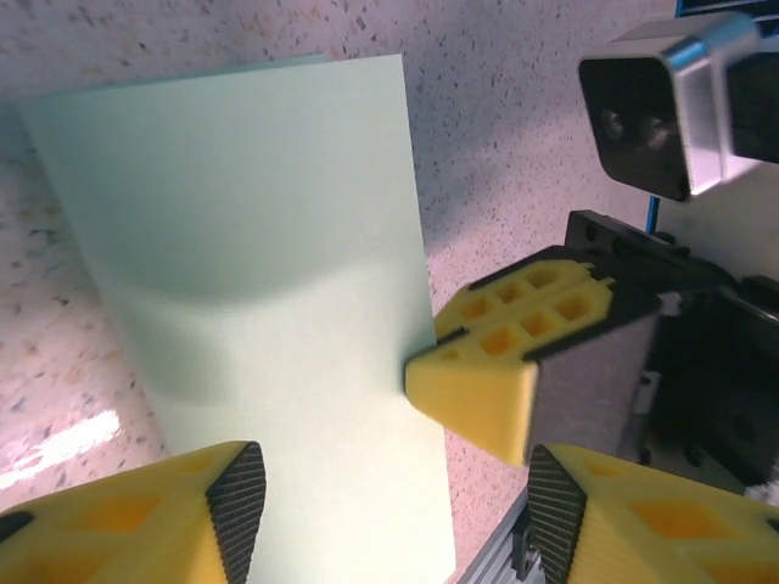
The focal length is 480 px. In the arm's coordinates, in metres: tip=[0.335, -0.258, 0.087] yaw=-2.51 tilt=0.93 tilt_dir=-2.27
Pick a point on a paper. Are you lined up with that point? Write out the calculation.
Paper: pixel (287, 298)
Where the gripper would land, going straight down: (265, 401)
Error right in the picture ≈ 0.006 m
Error up in the picture ≈ 0.025 m
Picture right, in the arm's axes = (cos(yaw), sin(yaw)) = (cos(-2.51), sin(-2.51)) = (-0.807, -0.590)
Picture up, in the arm's axes = (-sin(yaw), cos(yaw)) = (0.590, -0.807)
Move = error right · picture right + error up · picture up = 0.006 · (-0.807, -0.590) + 0.025 · (0.590, -0.807) = (0.010, -0.024) m
New position = tip + move = (0.335, -0.258) + (0.010, -0.024) = (0.345, -0.282) m
Length of the move = √(0.010² + (-0.024)²) = 0.026 m
Lined up (within 0.02 m)? 0.026 ≥ 0.02, so no
